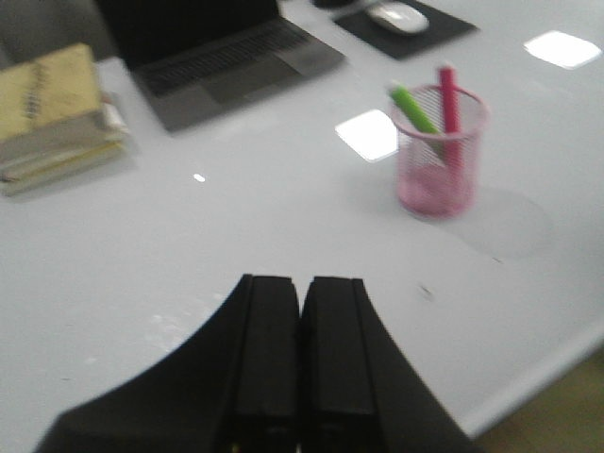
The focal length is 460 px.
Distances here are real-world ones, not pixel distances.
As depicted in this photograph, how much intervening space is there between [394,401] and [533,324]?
0.35m

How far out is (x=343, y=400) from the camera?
0.240ft

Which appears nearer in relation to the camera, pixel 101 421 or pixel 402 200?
pixel 101 421

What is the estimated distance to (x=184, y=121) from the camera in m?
0.64

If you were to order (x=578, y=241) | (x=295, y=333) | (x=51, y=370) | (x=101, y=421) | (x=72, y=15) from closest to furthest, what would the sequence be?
(x=101, y=421)
(x=295, y=333)
(x=51, y=370)
(x=578, y=241)
(x=72, y=15)

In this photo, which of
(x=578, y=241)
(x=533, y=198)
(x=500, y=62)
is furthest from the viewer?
(x=500, y=62)

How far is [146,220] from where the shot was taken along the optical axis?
20.40 inches

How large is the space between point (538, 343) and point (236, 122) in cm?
45.2

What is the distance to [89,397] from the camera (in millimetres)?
372

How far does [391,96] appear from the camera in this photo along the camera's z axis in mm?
432

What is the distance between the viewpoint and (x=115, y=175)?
58.7 centimetres

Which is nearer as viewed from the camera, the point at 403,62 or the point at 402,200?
the point at 402,200

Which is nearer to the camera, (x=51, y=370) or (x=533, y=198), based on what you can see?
(x=51, y=370)

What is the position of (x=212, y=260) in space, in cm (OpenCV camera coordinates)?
(-9.0, 5.5, 46.2)

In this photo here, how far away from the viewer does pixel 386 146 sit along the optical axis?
562 mm

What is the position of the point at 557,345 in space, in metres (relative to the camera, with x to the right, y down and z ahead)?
(0.195, 0.108, 0.358)

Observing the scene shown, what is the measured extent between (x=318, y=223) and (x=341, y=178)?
0.07 m

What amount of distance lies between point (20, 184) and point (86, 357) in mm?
286

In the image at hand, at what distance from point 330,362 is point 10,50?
1.17 metres

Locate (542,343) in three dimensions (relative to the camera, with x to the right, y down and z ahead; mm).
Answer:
(185, 106, 361)

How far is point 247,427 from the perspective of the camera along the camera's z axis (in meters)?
0.07

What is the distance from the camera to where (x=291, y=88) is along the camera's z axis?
69.2 centimetres

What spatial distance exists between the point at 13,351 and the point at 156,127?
1.130 feet
